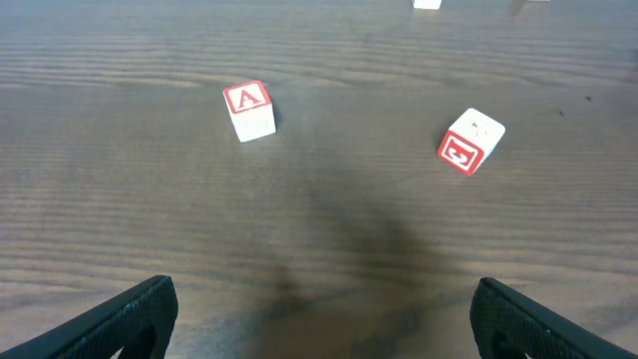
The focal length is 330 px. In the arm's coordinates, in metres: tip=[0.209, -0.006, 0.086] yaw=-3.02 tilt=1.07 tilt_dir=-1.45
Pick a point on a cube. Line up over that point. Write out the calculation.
Cube: pixel (475, 134)
Spot straight below the gripper: (316, 345)
Error right in the picture ≈ 0.106 m
Error up in the picture ≈ 0.127 m
Picture right, in the arm's axes = (cos(yaw), sin(yaw)) = (cos(-3.02), sin(-3.02)) = (-0.993, -0.121)
Picture up, in the arm's axes = (-sin(yaw), cos(yaw)) = (0.121, -0.993)
Move = error right × picture right + error up × picture up = 0.106 × (-0.993, -0.121) + 0.127 × (0.121, -0.993) = (-0.090, -0.139) m
New position = tip + move = (0.209, -0.006) + (-0.090, -0.139) = (0.119, -0.145) m
Length of the move = √((-0.090)² + (-0.139)²) = 0.166 m
Lined up to begin with (within 0.02 m)? 0.166 ≥ 0.02, so no
